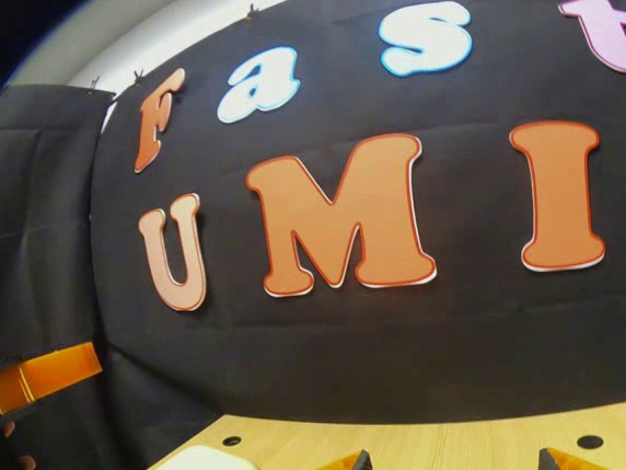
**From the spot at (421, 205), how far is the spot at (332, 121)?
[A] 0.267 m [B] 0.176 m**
[A] 0.267 m

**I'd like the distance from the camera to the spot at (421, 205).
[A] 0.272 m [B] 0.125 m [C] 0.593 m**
[C] 0.593 m

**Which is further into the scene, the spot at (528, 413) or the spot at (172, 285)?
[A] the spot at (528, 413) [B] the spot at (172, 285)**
[B] the spot at (172, 285)

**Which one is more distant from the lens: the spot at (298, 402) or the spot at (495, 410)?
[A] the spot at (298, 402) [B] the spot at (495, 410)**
[A] the spot at (298, 402)

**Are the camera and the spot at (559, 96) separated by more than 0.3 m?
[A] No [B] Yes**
[B] Yes

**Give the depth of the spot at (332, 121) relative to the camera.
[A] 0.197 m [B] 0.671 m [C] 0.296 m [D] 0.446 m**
[B] 0.671 m

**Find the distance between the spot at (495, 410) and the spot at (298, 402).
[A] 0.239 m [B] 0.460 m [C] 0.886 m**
[B] 0.460 m

